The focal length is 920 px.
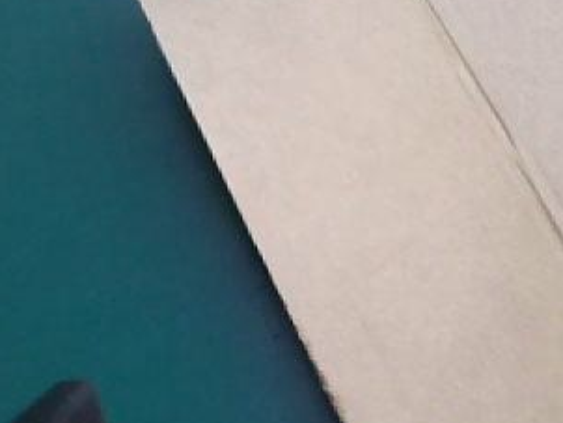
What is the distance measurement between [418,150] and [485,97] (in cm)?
3.3

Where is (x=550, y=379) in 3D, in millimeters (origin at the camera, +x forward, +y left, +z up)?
(306, -90, -56)

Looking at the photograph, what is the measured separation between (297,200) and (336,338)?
2.14 inches

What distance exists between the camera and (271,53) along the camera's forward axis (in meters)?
0.365

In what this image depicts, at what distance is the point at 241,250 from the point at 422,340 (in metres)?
0.074

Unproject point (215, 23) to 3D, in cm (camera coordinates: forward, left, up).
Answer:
(37.3, 2.7, 7.6)

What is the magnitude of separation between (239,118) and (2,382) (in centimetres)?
12.9

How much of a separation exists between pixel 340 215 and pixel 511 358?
0.079 metres

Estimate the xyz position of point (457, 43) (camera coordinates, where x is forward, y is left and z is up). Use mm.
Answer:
(356, -69, 66)

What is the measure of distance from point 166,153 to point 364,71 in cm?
8.3

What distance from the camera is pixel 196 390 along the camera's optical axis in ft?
1.067

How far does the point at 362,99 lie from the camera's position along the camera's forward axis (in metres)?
0.353

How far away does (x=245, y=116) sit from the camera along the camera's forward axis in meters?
0.357

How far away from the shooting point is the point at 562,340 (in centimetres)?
31.0

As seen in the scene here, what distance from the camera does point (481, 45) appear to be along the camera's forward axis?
1.161 ft

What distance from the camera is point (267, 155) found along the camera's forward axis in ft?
1.147

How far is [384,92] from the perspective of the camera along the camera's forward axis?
353 millimetres

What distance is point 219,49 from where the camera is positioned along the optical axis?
369 millimetres
